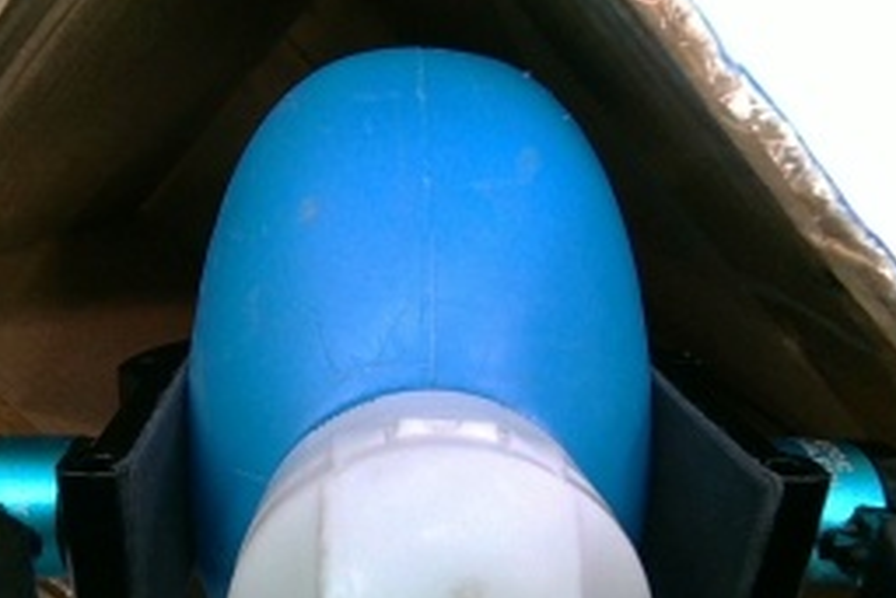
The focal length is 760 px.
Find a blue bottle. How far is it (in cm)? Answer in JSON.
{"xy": [418, 354], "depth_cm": 8.1}
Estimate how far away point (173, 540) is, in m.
0.09
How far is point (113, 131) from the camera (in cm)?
14.4
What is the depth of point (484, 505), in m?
0.06
